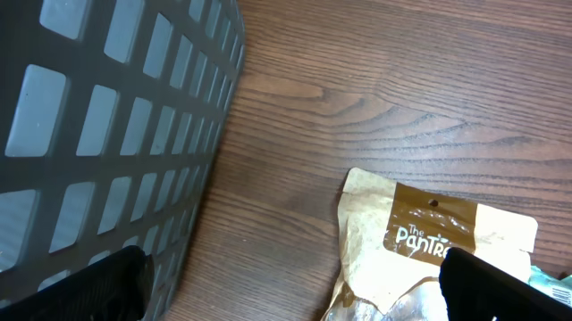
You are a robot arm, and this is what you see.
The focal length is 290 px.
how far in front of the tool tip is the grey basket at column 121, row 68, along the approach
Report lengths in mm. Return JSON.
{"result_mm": 45}
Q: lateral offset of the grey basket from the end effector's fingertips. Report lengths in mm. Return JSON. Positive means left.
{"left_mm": 63}
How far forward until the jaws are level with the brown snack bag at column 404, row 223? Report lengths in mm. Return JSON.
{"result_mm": 124}
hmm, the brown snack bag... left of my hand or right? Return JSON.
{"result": "right"}
